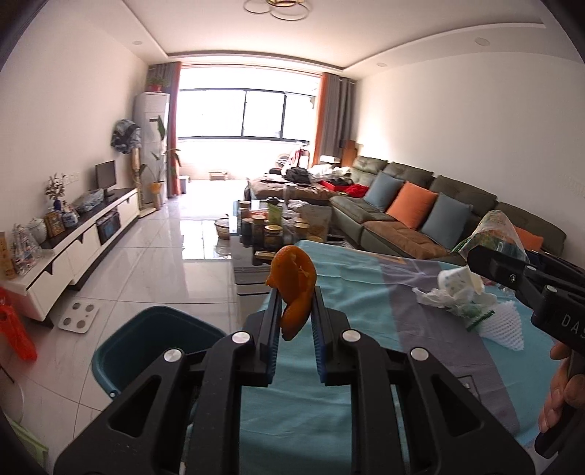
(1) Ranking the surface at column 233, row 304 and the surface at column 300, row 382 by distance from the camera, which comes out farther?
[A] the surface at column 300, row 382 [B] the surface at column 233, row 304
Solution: B
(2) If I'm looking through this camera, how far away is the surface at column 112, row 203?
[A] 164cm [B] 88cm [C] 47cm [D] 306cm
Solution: A
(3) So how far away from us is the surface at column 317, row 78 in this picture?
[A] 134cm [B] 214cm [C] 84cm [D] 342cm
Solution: D
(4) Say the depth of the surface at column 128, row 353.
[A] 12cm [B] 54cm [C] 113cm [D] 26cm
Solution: D
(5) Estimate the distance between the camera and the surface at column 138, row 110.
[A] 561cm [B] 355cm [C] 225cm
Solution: C
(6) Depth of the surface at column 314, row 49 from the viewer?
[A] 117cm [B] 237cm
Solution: B
